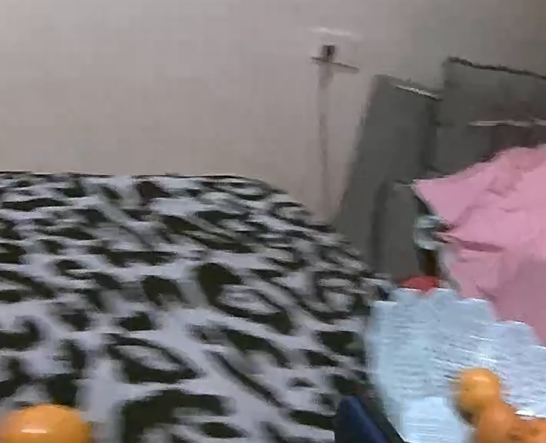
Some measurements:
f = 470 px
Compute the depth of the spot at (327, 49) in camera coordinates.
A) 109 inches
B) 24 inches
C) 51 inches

C

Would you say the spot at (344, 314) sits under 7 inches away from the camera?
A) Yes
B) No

B

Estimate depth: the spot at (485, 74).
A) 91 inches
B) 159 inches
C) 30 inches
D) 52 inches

D

